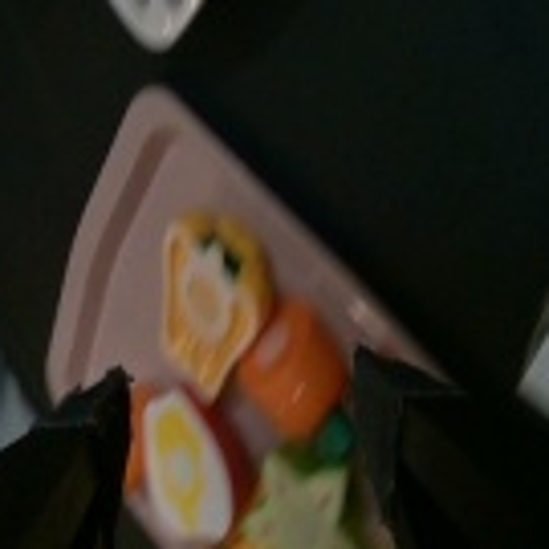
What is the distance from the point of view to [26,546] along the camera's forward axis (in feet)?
0.254

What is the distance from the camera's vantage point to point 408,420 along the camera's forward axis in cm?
11.6

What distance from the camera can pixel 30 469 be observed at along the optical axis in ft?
0.309

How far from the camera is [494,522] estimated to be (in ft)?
0.292

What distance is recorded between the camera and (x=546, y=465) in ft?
0.306
